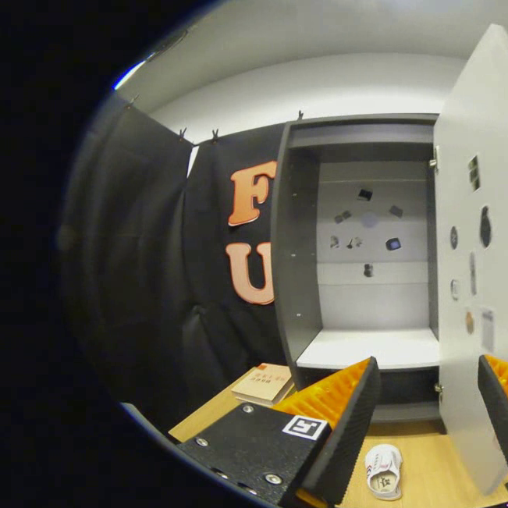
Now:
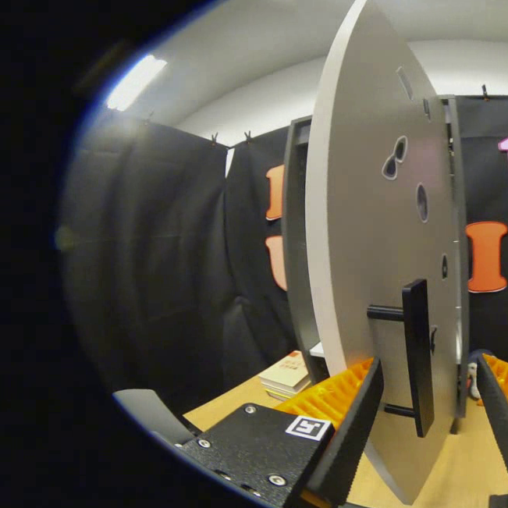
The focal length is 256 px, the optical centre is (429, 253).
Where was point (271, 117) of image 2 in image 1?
[242, 117]
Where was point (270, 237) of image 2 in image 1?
[231, 244]
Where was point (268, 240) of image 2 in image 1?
[229, 247]
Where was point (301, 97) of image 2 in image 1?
[274, 99]
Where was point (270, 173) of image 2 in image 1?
[235, 176]
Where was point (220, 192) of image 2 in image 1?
[180, 192]
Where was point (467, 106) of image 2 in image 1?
hidden
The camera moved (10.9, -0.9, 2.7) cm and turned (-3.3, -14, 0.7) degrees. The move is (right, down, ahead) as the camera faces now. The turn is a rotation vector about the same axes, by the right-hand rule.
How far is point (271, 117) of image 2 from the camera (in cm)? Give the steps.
Same point in image 1: (242, 117)
Lens distortion: too large to triangulate
Estimated depth ≈ 109.3 cm
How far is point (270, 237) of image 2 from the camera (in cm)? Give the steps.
Same point in image 1: (231, 244)
Lens distortion: too large to triangulate
Estimated depth ≈ 100.4 cm
